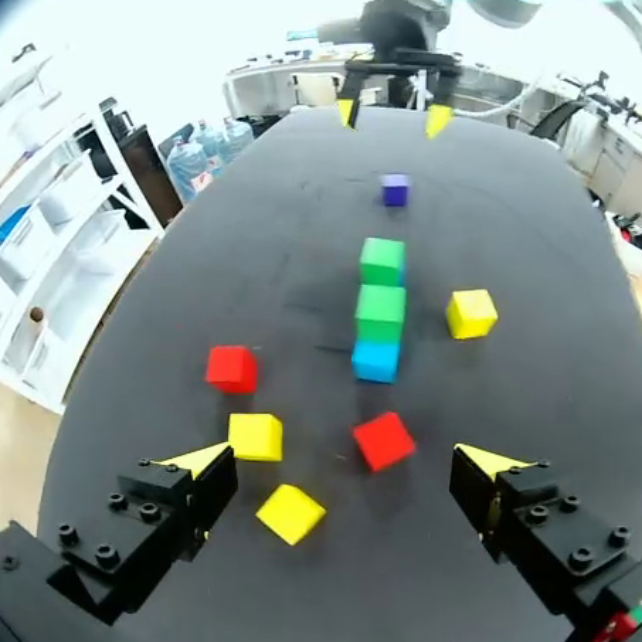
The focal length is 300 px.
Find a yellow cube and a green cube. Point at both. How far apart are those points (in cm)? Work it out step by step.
Yellow cube: at (289, 510), depth ≈ 16.6 cm
Green cube: at (380, 303), depth ≈ 20.4 cm
Gap across the image ≈ 14.6 cm
Depth gap = 20.4 - 16.6 = 3.8 cm
Straight-line distance = √(gap across the image² + depth gap²) = √(14.6² + 3.8²) = 15.1 cm
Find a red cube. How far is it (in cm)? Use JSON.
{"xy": [383, 440], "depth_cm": 18.7}
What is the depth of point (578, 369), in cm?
22.3
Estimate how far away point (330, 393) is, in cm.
23.7
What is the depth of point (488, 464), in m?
0.08
